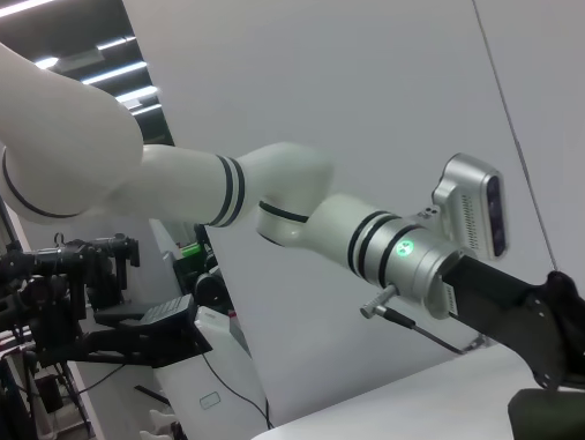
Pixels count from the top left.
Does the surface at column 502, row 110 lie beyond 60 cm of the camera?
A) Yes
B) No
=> A
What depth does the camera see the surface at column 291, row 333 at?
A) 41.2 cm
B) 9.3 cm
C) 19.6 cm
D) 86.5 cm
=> D
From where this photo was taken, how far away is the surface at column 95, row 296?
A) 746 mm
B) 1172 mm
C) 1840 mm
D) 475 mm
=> C
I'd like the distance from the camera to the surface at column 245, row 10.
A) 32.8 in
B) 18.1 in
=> A
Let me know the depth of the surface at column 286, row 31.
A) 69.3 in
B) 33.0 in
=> B
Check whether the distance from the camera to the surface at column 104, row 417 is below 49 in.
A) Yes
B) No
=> B
